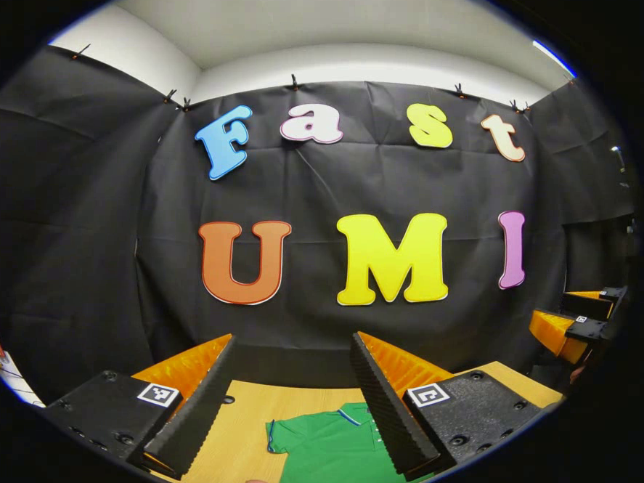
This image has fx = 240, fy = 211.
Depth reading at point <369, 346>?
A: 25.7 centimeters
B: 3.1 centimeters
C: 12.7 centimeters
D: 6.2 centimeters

C

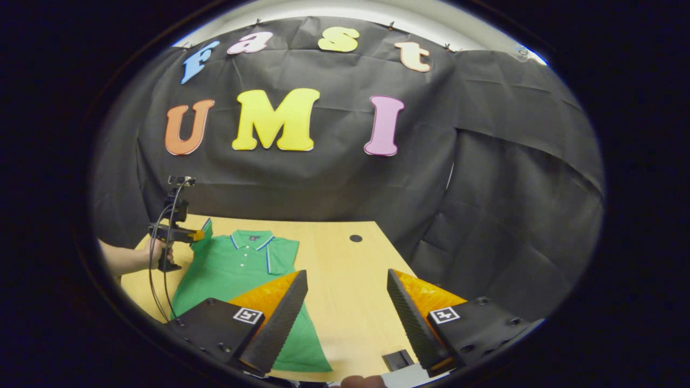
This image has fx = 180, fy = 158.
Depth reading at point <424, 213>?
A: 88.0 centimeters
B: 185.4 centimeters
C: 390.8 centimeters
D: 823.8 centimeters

A

